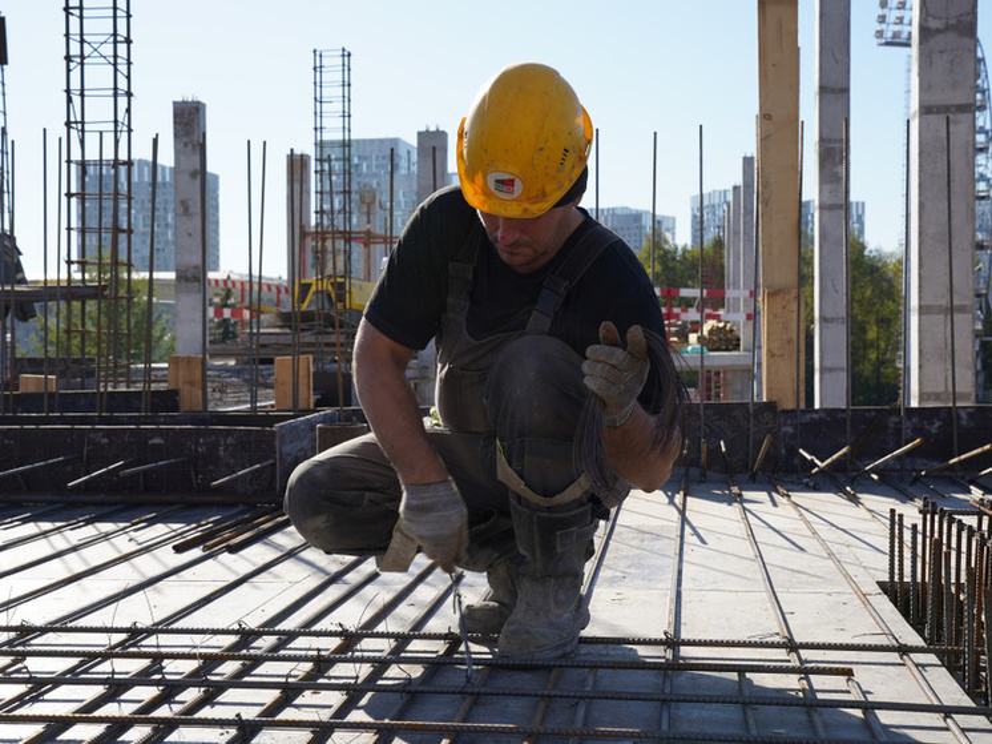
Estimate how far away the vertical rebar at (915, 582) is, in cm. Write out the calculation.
Endpoints: (914, 523), (914, 628)
Physical size ≈ 37.0 cm
Apparent size = 628 − 523 = 105 px
Focal length ≈ 990 px
Depth = focal length × physical size / apparent size = 990 × 37.0 / 105 = 348.9 cm
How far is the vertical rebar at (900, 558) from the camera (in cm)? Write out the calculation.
Endpoints: (897, 514), (903, 615)
Physical size ≈ 37.5 cm
Apparent size = √((903 − 897)² + (615 − 514)²) = 101 px
Depth = focal length × physical size / apparent size = 990 × 37.5 / 101 = 367.6 cm
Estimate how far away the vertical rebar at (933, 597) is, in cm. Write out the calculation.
Endpoints: (935, 538), (931, 644)
Physical size ≈ 34.3 cm
Apparent size = √((935 − 931)² + (644 − 538)²) = 106 px
Depth = focal length × physical size / apparent size = 990 × 34.3 / 106 = 320.3 cm
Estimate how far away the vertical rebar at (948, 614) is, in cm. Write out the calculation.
Endpoints: (944, 550), (949, 662)
Physical size ≈ 35.9 cm
Apparent size = √((949 − 944)² + (662 − 550)²) = 112 px
Depth = focal length × physical size / apparent size = 990 × 35.9 / 112 = 317.3 cm
